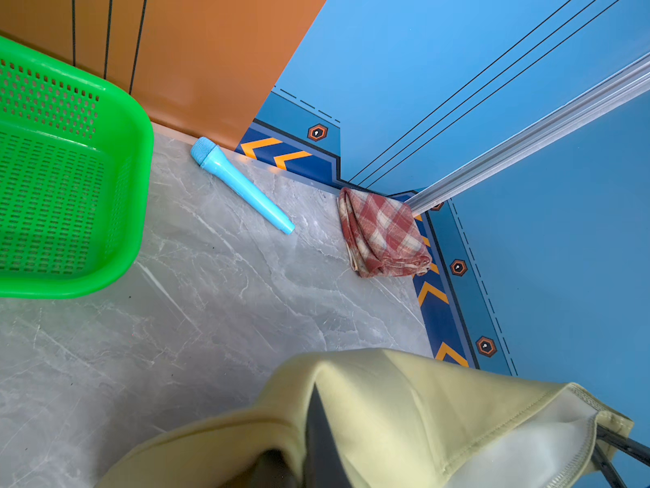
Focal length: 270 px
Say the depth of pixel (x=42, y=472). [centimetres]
Looks like 24.7 cm.
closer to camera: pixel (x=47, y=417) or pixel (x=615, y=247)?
Pixel (x=47, y=417) is closer to the camera.
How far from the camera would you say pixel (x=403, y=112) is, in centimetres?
Estimated at 58.1 cm.
